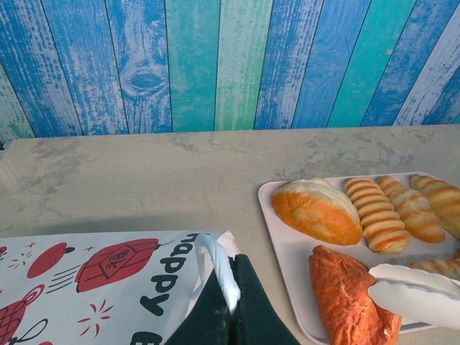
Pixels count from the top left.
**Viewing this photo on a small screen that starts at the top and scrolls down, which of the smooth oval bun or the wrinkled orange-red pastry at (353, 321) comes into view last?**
the wrinkled orange-red pastry

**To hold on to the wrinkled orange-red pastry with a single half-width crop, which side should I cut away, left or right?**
left

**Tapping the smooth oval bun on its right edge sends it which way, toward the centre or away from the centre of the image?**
toward the centre

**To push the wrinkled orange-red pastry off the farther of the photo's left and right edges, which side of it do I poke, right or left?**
right

